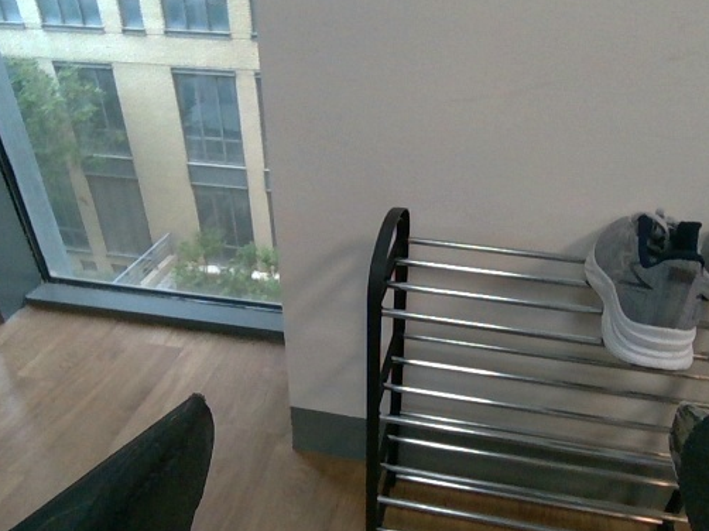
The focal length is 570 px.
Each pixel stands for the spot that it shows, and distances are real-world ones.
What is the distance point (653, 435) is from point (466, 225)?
1.305 ft

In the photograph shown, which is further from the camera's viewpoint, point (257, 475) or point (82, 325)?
point (82, 325)

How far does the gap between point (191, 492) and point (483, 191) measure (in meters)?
0.614

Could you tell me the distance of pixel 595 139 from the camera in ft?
1.980

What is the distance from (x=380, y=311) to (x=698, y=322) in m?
0.325

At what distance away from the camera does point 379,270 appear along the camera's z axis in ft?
1.919

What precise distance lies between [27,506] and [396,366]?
2.433ft

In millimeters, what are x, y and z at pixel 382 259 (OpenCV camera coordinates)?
(29, -6, 588)

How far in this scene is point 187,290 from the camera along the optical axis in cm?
155.4

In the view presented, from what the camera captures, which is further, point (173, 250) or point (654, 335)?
point (173, 250)

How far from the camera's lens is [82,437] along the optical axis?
1.148 m

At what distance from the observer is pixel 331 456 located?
3.408ft

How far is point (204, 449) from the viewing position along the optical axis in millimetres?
95

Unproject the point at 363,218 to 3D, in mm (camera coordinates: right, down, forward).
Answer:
(13, -60, 726)

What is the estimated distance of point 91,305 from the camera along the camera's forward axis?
1540mm

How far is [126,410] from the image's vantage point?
1209 mm

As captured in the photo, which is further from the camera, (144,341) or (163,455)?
(144,341)

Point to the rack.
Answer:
[384, 376]
